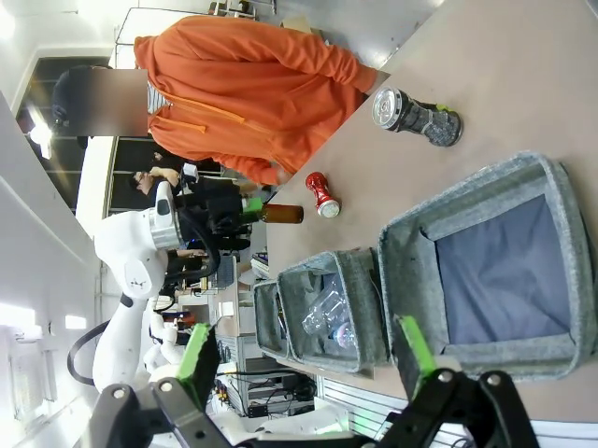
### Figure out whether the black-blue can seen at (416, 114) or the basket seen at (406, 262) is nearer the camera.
the black-blue can

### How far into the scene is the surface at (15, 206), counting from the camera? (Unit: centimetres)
212.6 centimetres

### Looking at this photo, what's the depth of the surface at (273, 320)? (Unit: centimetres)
110.4 centimetres

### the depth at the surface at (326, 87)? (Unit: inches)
33.9 inches

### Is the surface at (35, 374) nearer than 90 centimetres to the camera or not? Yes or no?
no

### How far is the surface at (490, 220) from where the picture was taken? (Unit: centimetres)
39.0 centimetres

